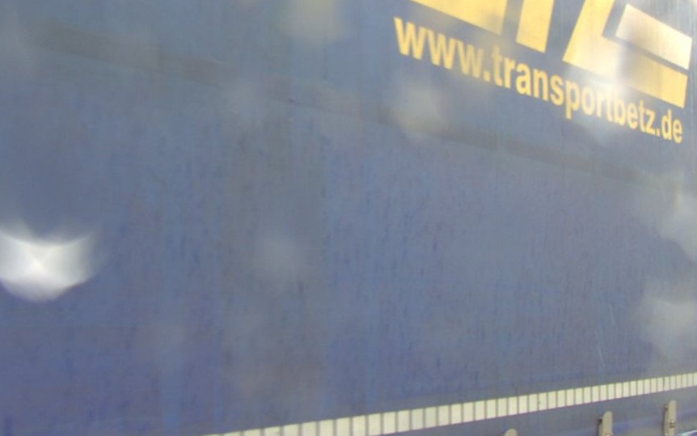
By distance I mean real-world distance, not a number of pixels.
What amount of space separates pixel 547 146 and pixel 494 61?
51cm

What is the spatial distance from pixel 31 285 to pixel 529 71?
1.71 m

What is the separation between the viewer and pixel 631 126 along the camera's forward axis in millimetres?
2963

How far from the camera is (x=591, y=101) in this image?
2.75 meters

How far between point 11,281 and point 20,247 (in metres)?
0.12

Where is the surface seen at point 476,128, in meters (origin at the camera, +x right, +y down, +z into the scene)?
(0.35, -0.23, 2.29)

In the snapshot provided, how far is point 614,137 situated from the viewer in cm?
288

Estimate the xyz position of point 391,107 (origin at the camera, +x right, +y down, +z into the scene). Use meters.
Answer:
(0.09, -0.23, 1.83)

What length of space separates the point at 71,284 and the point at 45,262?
58mm

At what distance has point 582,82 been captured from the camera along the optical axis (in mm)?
2715

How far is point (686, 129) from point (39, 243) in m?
2.74

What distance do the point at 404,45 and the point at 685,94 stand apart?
1855 millimetres

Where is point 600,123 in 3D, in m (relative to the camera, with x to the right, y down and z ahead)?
(0.83, -0.30, 2.80)

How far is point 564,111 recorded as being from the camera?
2.63 metres

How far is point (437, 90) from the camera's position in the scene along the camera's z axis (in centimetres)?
218

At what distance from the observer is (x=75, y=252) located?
1214 millimetres

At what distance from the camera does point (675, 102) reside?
320 cm

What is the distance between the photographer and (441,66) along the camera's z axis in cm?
194
